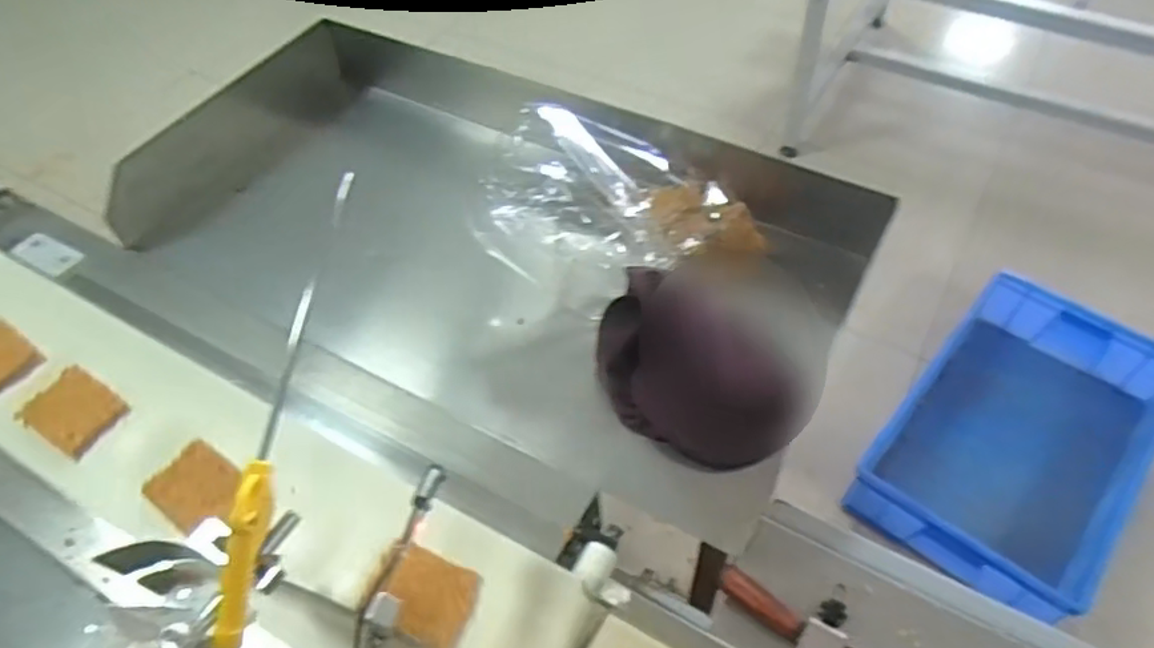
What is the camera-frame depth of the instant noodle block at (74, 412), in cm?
74.9
